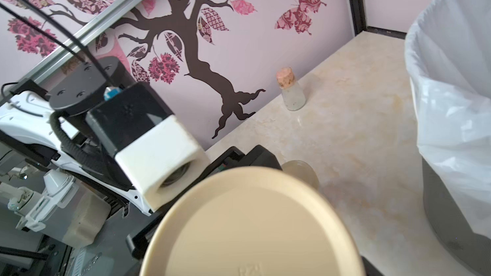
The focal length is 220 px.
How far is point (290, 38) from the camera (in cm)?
74.0
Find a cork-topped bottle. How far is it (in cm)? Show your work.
Position in the image: (294, 99)
Edge pixels: (284, 67), (297, 109)
Size in pixels = sqrt((297 - 284)^2 + (109 - 67)^2) = 44 px
Real size ≈ 12.3 cm
Depth = focal length * real size / size in pixels = 220 * 12.3 / 44 = 61.5 cm
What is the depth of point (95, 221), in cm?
76.1
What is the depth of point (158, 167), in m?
0.10
